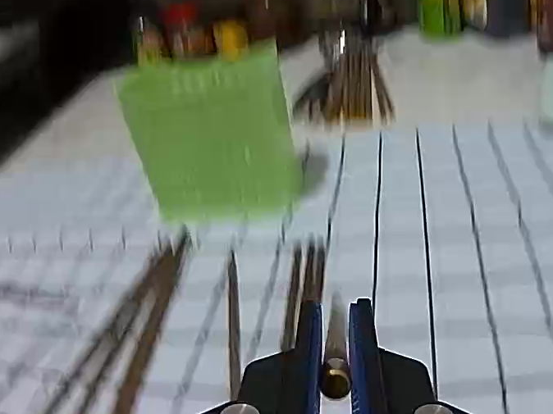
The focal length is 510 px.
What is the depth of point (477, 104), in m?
0.583
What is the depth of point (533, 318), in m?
0.306
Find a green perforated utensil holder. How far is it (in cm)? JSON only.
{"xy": [210, 124], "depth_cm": 40.9}
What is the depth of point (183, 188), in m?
0.449
